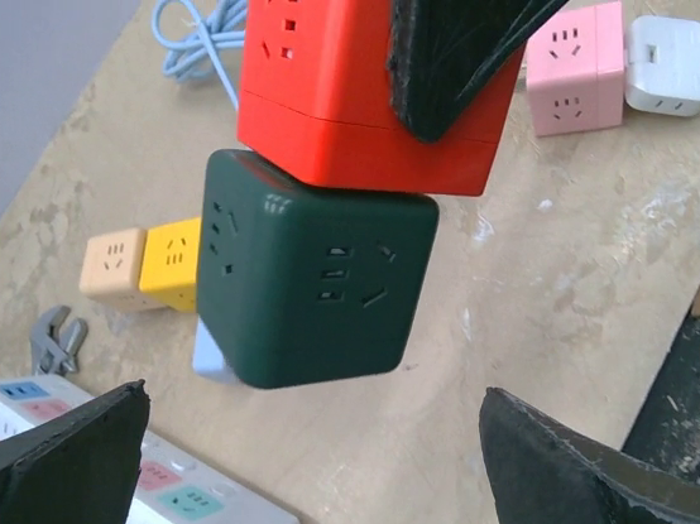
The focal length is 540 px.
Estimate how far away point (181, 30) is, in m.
0.636
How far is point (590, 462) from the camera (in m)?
0.092
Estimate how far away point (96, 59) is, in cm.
68.1
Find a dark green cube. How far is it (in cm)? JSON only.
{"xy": [313, 253], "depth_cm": 13.9}
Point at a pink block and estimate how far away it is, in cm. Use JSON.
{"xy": [574, 51], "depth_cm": 34.8}
